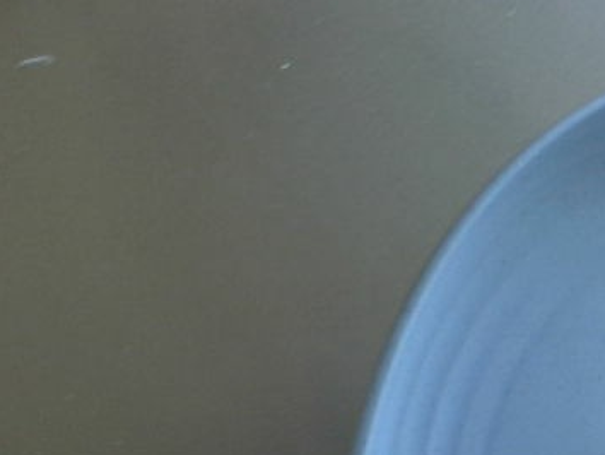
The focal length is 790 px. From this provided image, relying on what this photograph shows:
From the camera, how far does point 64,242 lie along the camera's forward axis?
0.256 meters

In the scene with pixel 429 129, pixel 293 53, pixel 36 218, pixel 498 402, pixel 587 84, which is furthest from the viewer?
pixel 587 84

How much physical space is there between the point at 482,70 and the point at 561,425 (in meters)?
0.160

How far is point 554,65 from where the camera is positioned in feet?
1.109

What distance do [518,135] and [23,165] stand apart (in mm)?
195

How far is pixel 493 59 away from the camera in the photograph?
0.326 meters

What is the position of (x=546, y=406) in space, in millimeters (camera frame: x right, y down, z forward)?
(63, 46, 211)

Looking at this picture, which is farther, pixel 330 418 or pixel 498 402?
pixel 330 418

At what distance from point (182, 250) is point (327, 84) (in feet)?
0.271

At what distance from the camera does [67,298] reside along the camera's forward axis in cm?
25.7

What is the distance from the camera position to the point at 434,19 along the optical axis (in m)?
0.315

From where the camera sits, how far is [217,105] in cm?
27.8

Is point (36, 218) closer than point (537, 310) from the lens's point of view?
No

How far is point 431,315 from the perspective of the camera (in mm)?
189

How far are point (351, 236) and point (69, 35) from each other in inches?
4.83

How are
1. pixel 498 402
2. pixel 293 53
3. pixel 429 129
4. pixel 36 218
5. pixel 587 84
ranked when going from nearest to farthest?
1. pixel 498 402
2. pixel 36 218
3. pixel 293 53
4. pixel 429 129
5. pixel 587 84

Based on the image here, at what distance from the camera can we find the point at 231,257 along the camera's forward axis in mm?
278

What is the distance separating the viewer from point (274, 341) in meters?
0.284

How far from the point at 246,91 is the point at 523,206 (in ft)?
0.396

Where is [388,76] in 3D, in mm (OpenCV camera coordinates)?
(33, -59, 306)

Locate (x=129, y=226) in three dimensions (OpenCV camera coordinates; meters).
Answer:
(-0.058, 0.000, 0.265)

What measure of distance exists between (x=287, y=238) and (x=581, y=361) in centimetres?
11.1

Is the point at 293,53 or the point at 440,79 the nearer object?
the point at 293,53
